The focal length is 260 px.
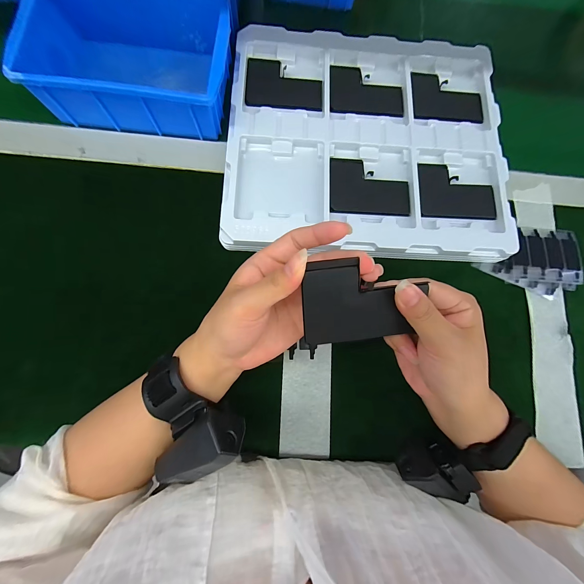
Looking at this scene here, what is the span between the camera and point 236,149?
0.29m

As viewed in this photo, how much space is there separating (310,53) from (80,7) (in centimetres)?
27.5

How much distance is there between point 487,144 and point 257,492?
1.410 ft

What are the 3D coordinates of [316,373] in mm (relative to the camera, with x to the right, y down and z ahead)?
(26, 86, 280)

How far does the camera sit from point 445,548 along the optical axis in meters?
0.18

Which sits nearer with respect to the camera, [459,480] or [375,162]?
[459,480]

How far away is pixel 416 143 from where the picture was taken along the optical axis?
12.10 inches

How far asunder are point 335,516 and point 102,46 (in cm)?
57.0

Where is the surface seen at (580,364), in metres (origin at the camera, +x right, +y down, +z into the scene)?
(0.326, 0.082, 0.299)

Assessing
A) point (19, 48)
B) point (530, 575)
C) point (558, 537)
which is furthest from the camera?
point (19, 48)

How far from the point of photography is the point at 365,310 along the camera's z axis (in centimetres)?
18.7

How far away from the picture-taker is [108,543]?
6.60 inches

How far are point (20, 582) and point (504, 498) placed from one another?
34.3cm

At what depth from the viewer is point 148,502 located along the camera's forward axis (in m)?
0.20

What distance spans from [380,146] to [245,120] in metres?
0.16

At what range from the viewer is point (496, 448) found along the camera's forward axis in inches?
8.12

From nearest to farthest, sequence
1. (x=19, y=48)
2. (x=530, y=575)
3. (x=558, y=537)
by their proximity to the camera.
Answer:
1. (x=530, y=575)
2. (x=558, y=537)
3. (x=19, y=48)

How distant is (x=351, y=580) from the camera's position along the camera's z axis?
159 millimetres

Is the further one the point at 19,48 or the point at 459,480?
the point at 19,48

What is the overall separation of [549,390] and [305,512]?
0.30 m

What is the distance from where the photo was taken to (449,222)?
11.63 inches

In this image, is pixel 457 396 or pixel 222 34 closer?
pixel 457 396

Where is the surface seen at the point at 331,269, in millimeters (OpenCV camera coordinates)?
(26, -15, 174)
